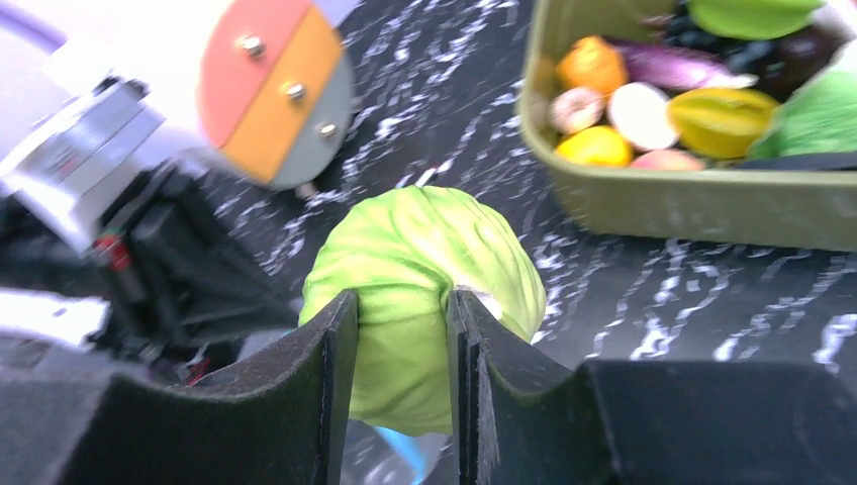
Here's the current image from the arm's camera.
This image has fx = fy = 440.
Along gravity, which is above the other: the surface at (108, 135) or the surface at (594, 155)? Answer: the surface at (108, 135)
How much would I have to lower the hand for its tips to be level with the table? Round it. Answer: 33 centimetres
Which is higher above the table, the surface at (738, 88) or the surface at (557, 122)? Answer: the surface at (557, 122)
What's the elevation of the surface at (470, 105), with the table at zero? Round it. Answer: 0 centimetres
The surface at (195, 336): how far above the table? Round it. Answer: 26 centimetres
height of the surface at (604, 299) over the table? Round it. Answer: 0 centimetres
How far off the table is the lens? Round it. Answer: 46 centimetres
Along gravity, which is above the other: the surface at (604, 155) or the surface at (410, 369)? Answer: the surface at (410, 369)
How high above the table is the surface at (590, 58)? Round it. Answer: 10 centimetres
